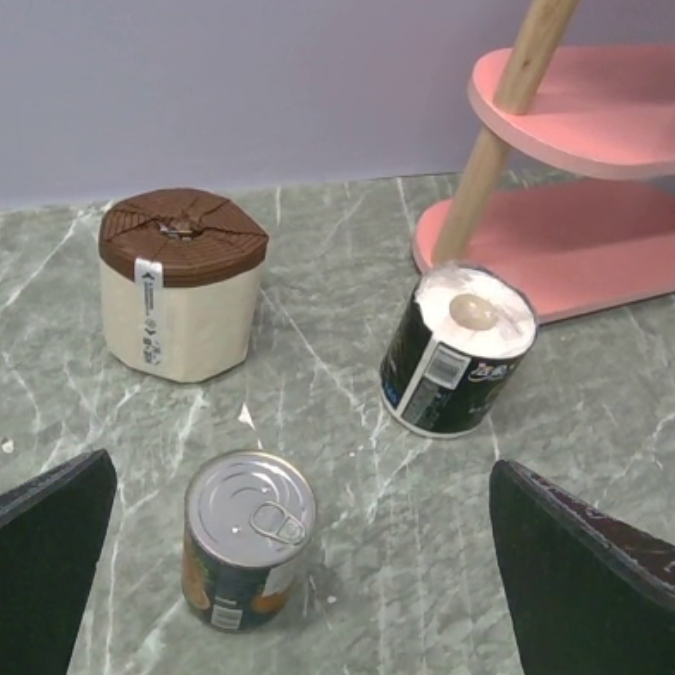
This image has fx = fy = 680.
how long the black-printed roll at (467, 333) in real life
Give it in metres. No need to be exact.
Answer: ~0.14 metres.
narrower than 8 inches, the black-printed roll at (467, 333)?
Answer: Yes.
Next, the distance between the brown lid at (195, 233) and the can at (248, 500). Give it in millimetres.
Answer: ~219 millimetres.
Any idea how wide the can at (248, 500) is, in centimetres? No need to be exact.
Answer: ~7 centimetres.
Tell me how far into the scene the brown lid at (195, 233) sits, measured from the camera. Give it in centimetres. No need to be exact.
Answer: ~49 centimetres.
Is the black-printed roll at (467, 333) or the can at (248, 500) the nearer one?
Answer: The can.
